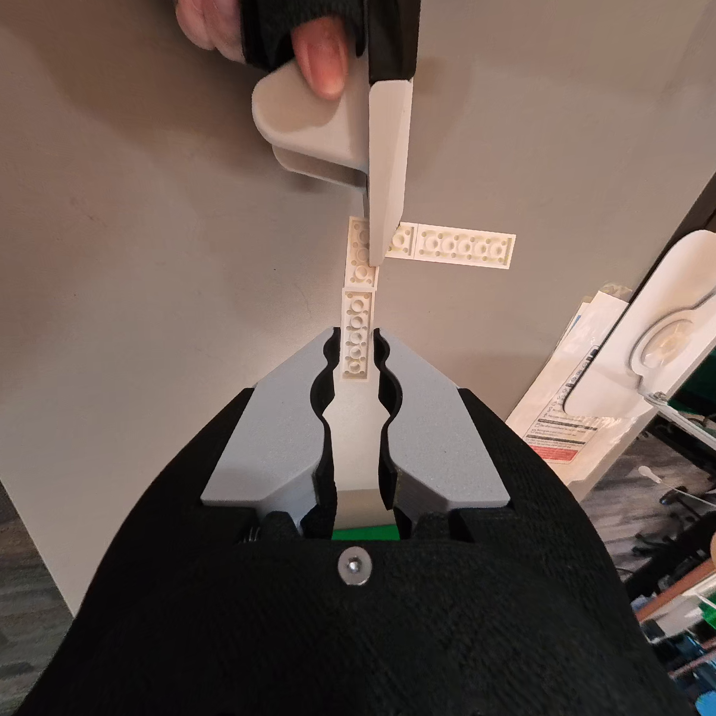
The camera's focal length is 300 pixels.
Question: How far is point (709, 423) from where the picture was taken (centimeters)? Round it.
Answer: The camera is 175 centimeters from point (709, 423).

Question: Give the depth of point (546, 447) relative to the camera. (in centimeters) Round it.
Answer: It's roughly 41 centimeters from the lens.

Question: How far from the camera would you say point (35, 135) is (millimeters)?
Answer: Estimated at 157 millimeters.

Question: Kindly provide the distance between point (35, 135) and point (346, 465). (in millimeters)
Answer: approx 342 millimeters

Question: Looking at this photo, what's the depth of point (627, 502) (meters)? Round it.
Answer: Maybe 2.64 meters.

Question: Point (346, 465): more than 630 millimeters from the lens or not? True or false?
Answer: False

